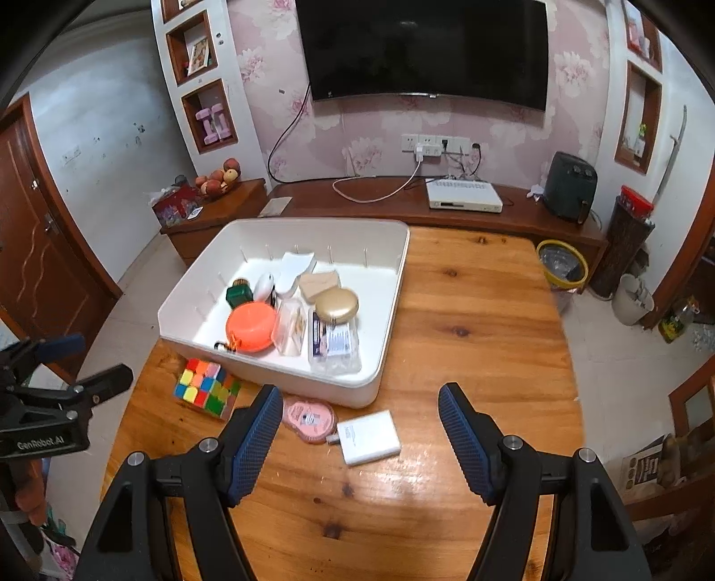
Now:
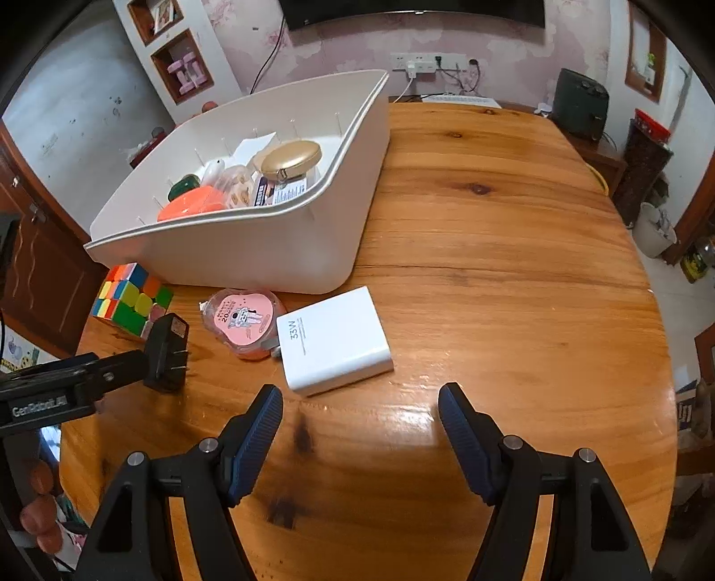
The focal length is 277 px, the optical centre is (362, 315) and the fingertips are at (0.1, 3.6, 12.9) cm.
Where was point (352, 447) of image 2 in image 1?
[376, 493]
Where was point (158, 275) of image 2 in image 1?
[232, 373]
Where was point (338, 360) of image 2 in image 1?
[374, 450]
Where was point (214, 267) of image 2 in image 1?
[284, 384]
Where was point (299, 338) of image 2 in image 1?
[351, 437]
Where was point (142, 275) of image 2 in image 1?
[223, 374]
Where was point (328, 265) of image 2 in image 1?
[366, 397]
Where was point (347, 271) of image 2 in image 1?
[375, 395]
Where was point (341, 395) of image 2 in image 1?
[370, 465]
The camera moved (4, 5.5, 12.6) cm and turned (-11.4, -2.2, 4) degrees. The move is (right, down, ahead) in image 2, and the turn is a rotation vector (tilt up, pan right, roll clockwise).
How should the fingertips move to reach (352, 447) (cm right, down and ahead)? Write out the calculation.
Match in image 1: (376, 493)
Lens distortion: too large to triangulate
Depth ~ 13.8 cm
Right of the camera ~ -0.5 cm
Down from the camera ~ 7.2 cm
Offset = (right, down, depth) - fingertips = (-0.5, 7.2, 13.8) - (0.1, 3.6, 12.9) = (-0.6, 3.6, 0.9) cm
Between the fingers? no
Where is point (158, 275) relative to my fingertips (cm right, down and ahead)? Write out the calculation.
Match in image 1: (232, 373)
Lens distortion: too large to triangulate
Depth ~ 19.8 cm
Right of the camera ~ -18.4 cm
Down from the camera ~ -3.6 cm
Offset = (right, down, depth) - fingertips = (-18.4, -3.6, 19.8) - (0.1, 3.6, 12.9) = (-18.5, -7.2, 6.9) cm
Between the fingers? no
